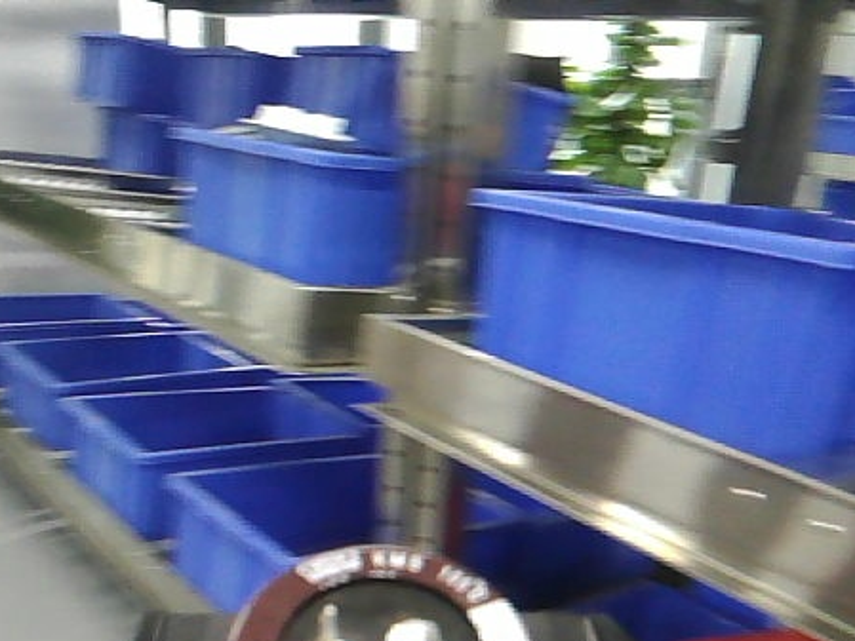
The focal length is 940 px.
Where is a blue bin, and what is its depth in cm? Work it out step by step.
Location: (313, 217)
Edges: (277, 272), (296, 147)
Size in the image = √((296 - 277)² + (272 - 147)²) = 126 px
Actual size ≈ 16.3 cm
Distance = focal length · actual size / size in the image = 940 · 16.3 / 126 = 121.6 cm
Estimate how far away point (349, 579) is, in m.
0.105
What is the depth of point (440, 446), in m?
0.944
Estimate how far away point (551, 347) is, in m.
0.853
